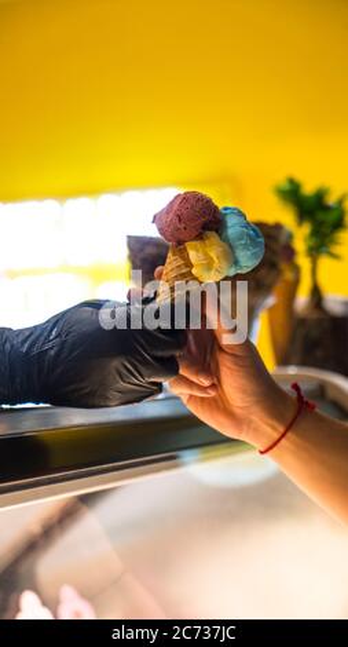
Give your best guess for how wide the red ice cream scoop @ (187,218) is. I need it in meters.
about 0.050m

Grasp planning: width of the yellow ice cream scoop @ (209,258) in meters?
about 0.037m

Work out how long the blue ice cream scoop @ (241,240) is. I need it in meters.
about 0.052m

Guess how far the yellow ice cream scoop @ (209,258) is from the lens. I need it in meters.
about 0.705m

